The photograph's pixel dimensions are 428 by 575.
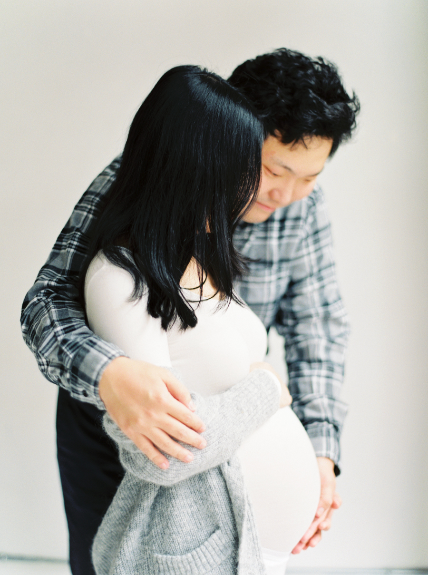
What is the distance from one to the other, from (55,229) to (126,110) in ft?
1.51

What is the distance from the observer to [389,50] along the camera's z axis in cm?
130

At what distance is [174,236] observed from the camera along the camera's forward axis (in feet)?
2.26

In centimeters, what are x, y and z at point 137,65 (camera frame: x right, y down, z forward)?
(-24, -70, 133)

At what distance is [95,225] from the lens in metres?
0.76

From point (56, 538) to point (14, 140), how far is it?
1532mm

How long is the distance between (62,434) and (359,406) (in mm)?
1035

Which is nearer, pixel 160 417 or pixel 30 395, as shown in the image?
pixel 160 417

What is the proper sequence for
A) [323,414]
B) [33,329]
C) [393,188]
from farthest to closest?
[393,188], [323,414], [33,329]

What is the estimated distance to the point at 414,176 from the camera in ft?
4.52

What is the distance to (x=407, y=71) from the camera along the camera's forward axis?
1312mm

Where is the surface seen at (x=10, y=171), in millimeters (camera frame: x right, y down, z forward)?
(-675, -383, 1394)

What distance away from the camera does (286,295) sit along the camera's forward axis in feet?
4.18

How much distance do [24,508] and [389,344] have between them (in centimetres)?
154

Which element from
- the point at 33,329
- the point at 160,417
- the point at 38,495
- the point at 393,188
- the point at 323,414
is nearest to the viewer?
the point at 160,417

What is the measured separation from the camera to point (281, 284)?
122cm

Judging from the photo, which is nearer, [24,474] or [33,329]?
[33,329]

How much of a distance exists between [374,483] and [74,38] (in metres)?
1.87

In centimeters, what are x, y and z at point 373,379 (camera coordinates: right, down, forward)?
(58, 33, 152)

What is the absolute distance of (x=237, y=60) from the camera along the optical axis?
51.8 inches

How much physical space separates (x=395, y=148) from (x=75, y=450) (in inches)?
51.3

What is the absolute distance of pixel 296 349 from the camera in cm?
124
